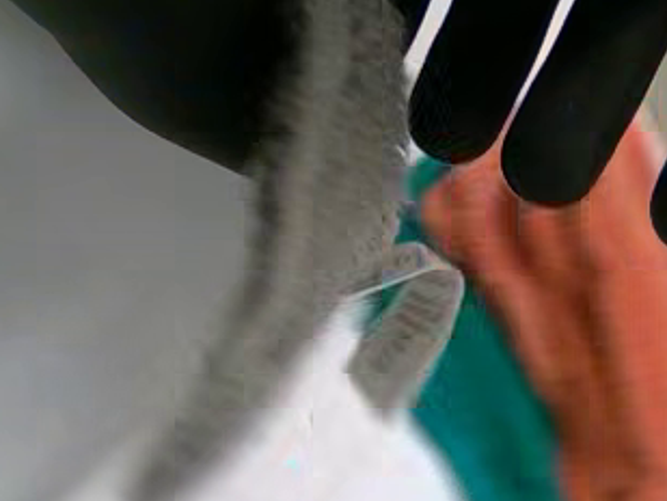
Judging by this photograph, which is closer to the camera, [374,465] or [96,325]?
[96,325]

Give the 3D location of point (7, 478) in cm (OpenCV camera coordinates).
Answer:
(-9.5, 6.7, 26.5)

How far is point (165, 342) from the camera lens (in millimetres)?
315

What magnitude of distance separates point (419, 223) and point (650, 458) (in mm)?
131

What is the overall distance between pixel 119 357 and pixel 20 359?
0.110 ft

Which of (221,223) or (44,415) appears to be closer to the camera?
(44,415)

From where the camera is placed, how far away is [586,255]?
30.9 centimetres

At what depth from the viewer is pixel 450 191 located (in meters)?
0.34

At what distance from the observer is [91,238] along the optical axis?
1.011 feet

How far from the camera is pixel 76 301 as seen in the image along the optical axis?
297 mm

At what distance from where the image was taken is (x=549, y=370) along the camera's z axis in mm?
347

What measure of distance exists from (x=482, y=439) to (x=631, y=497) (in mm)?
71

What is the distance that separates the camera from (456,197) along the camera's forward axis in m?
0.34

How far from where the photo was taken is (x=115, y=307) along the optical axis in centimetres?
30.6

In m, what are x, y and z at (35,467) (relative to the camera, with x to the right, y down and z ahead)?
(-0.089, 0.065, 0.271)

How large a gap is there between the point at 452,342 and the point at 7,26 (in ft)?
0.69
